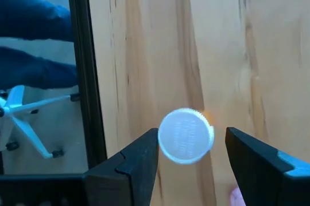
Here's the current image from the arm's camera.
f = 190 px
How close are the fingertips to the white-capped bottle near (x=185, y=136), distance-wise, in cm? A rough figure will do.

2 centimetres

